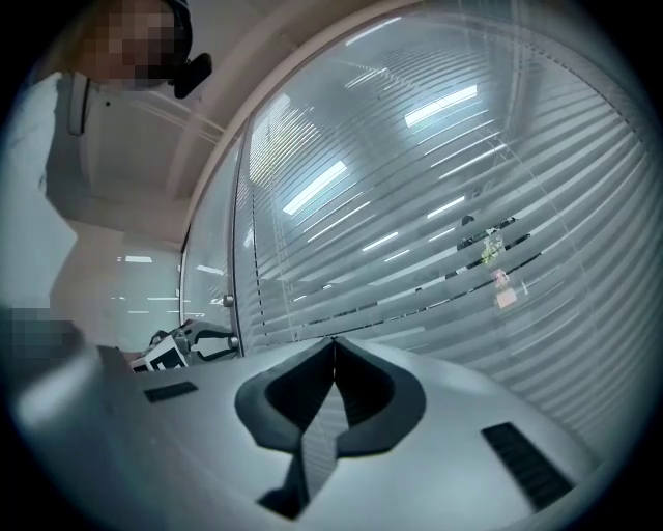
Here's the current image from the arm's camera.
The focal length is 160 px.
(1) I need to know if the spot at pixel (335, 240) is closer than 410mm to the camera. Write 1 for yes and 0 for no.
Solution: 1
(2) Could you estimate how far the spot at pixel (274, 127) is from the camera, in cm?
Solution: about 42.0cm
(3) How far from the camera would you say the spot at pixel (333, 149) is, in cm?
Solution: about 24.4cm
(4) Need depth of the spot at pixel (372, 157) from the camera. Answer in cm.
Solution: about 19.8cm
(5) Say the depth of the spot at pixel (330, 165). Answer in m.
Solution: about 0.241m
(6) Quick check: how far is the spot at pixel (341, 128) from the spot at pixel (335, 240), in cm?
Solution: about 22.4cm
